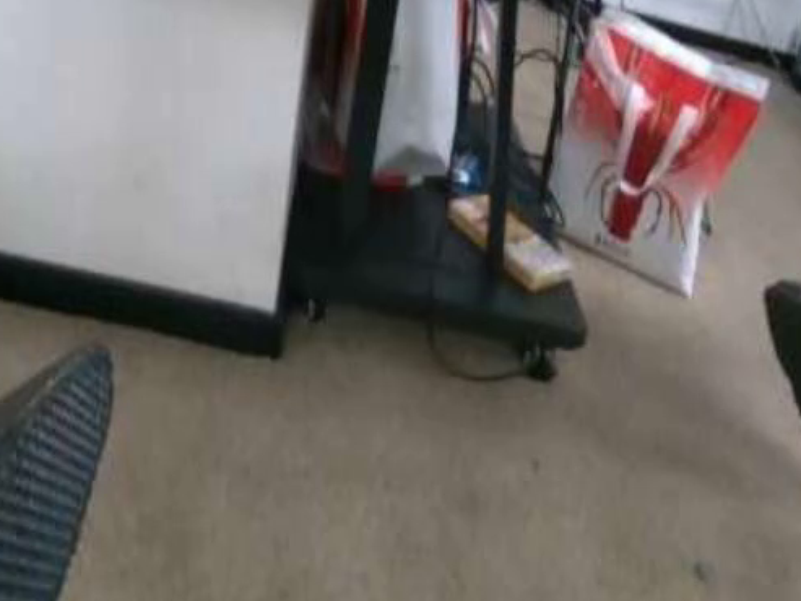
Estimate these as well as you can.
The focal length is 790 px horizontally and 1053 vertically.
Prompt: How broad is the bag at x=657, y=124, in m? No need to be exact.
Response: 0.3

Prompt: Compute the depth of the bag at x=657, y=124 in camera coordinates. Give it in m. No need to be exact.
Response: 1.3

